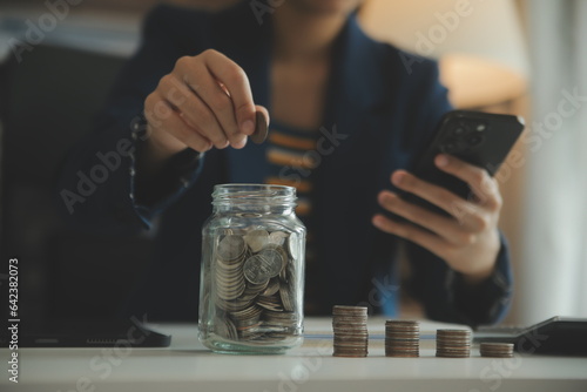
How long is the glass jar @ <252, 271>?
Lengthwise, the glass jar @ <252, 271> comes in at around 119 millimetres.
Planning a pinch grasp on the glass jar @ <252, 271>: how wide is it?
In reality, the glass jar @ <252, 271> is 72 millimetres wide.
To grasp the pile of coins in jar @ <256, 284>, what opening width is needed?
Edge to edge, the pile of coins in jar @ <256, 284> spans 78 millimetres.
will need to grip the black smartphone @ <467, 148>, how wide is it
From the image, the width of the black smartphone @ <467, 148> is estimated at 68 millimetres.
